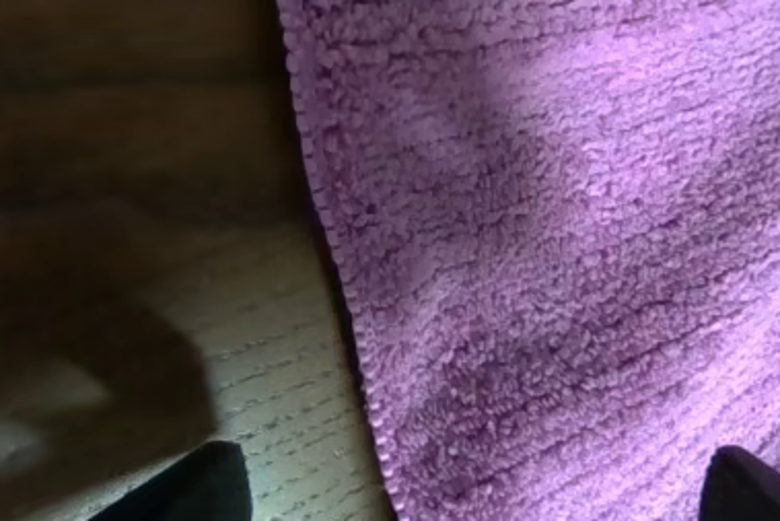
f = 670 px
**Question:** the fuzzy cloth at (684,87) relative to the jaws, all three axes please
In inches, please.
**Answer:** right: 1.8 inches, up: 1.5 inches, forward: 2.8 inches

